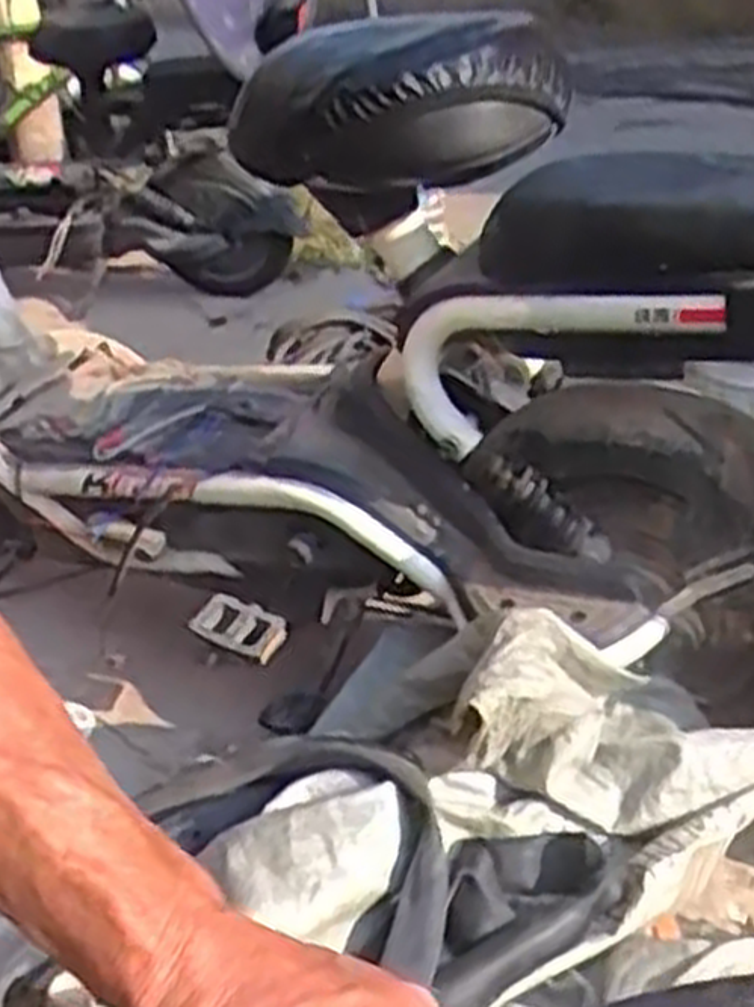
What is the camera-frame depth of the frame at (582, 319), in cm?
100.7
